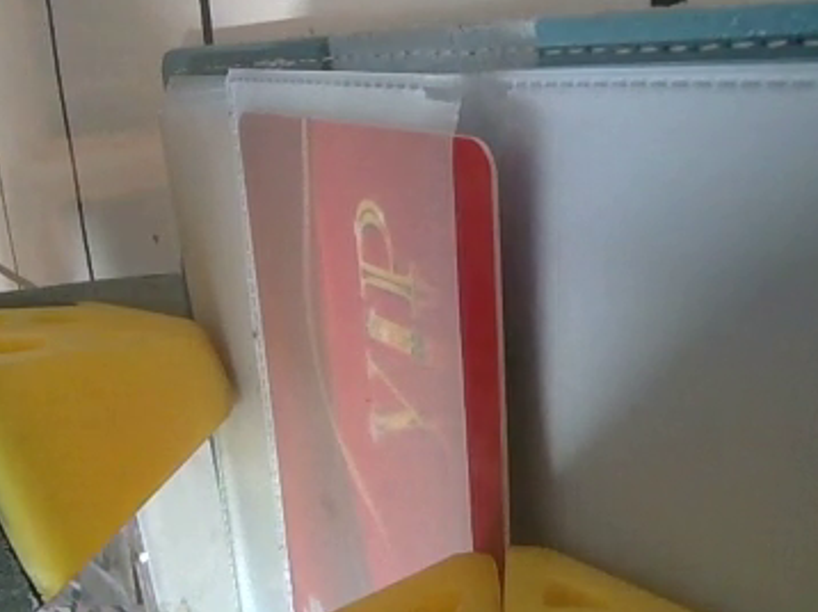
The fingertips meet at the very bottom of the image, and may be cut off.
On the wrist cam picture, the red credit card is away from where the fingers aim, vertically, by 3.3 cm up.
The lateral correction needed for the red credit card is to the left.
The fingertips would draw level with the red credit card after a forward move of 2.3 cm.
